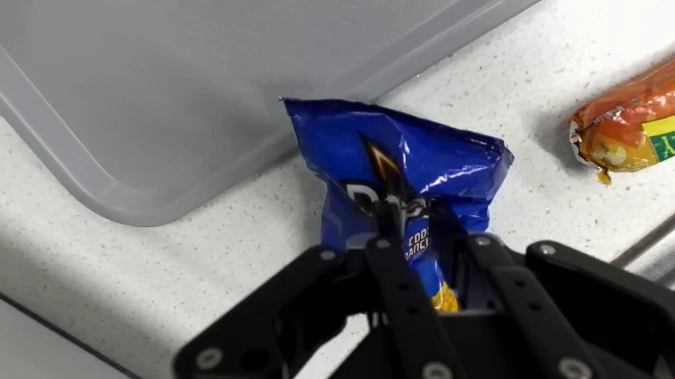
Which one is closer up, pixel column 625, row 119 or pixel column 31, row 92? pixel column 625, row 119
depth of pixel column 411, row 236 17.1 centimetres
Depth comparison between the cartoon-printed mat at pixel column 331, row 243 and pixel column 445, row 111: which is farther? not in frame
